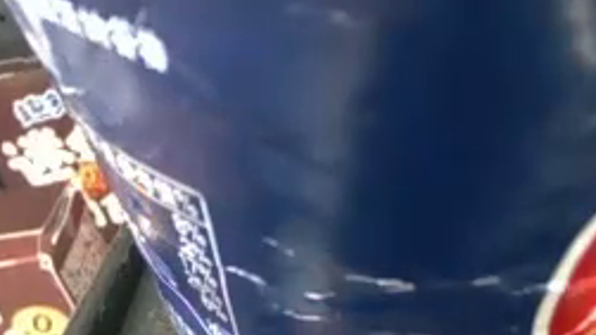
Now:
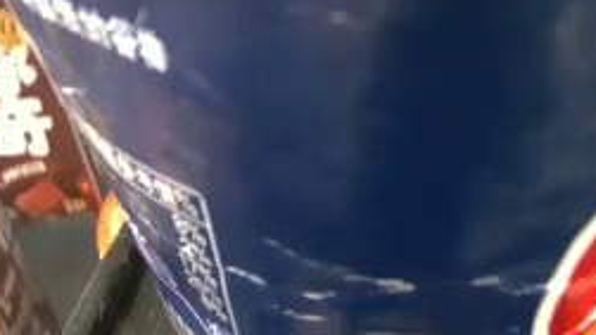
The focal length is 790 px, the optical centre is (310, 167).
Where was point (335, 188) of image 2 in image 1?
on the gripper
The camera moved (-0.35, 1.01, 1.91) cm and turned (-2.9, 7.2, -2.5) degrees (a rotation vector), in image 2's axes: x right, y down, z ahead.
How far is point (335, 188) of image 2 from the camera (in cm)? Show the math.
Same point in image 1: it moves with the camera, so can't triangulate
Estimated depth ≈ 4.5 cm
